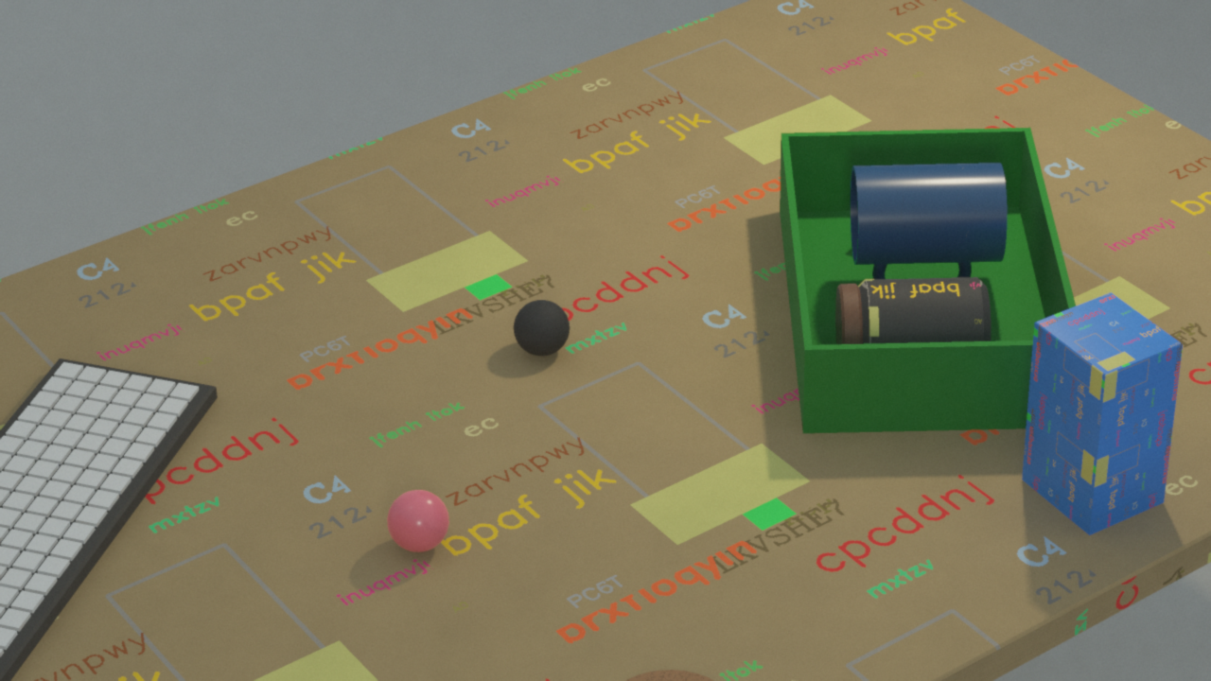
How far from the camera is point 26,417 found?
2020mm

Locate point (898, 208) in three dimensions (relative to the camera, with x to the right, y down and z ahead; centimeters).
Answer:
(22.0, -9.9, 207.3)

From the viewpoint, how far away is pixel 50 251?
3.442 m

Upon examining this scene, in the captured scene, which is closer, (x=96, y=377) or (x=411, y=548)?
(x=411, y=548)

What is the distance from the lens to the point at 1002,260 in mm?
2102

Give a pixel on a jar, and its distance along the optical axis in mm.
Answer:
(913, 311), 2015 mm

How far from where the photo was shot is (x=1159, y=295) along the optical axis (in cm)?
214.5

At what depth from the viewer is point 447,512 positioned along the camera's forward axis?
1.900m

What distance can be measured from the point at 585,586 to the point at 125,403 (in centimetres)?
39.3

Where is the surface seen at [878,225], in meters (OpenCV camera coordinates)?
(0.205, -0.086, 2.074)

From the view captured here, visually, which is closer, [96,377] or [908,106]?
[96,377]

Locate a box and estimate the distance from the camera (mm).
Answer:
(1100, 412), 1847 mm

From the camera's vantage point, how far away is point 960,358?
1.973 metres

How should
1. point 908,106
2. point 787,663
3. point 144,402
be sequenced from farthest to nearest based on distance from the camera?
point 908,106, point 144,402, point 787,663

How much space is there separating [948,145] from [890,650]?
0.543 meters

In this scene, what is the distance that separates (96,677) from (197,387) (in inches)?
11.84

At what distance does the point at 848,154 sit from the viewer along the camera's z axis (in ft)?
7.276

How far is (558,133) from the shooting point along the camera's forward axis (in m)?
2.365

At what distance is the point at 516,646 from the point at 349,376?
0.336 metres
